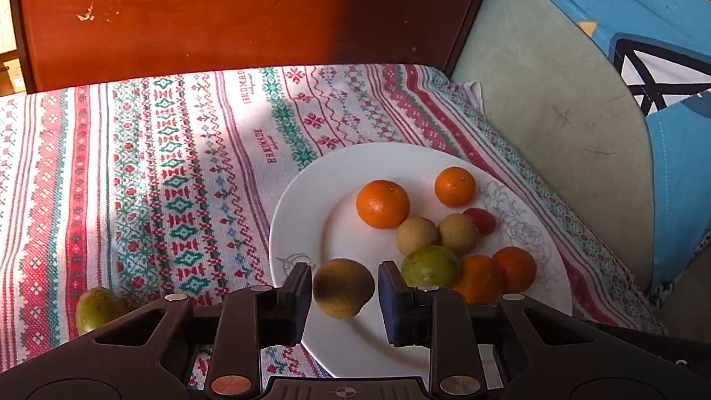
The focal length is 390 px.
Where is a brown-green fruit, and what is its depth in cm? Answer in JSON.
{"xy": [417, 232], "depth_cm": 22.7}
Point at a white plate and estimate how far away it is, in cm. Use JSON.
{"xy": [318, 226], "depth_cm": 23.3}
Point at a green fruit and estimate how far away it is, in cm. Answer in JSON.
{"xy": [100, 306], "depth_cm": 14.9}
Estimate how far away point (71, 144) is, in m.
0.234
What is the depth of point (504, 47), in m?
0.376
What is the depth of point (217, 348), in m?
0.072
